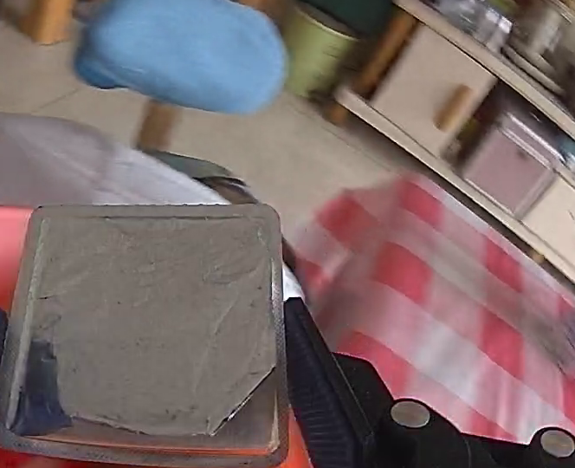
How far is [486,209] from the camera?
1.48 meters

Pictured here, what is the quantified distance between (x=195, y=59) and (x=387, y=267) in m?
0.32

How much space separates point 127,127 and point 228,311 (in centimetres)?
110.1

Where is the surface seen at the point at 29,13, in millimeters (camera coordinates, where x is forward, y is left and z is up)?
(1139, 630, 555)

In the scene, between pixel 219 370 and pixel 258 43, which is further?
pixel 258 43

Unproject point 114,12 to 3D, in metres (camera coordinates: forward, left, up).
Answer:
(0.480, 0.166, 0.222)

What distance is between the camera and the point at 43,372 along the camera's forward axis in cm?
10.1

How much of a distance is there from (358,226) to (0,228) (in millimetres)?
372

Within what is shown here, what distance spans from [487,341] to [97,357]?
364 mm

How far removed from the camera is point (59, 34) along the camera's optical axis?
3.919ft

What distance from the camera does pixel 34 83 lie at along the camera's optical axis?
3.520ft

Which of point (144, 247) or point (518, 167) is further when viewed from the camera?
point (518, 167)

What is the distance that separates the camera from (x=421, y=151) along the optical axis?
1.48 m

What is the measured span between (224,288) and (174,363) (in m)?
0.02

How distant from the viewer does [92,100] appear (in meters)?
1.13

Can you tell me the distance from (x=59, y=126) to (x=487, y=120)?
135.5 cm

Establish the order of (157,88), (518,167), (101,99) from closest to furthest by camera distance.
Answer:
(157,88)
(101,99)
(518,167)

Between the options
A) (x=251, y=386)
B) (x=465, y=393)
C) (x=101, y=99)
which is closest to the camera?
(x=251, y=386)

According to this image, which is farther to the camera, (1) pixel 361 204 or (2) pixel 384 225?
(1) pixel 361 204

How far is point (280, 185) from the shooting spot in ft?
4.13

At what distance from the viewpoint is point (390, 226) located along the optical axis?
1.496ft

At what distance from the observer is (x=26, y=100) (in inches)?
40.60

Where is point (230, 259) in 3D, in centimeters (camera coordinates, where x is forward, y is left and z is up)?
(12.5, 1.3, -0.6)
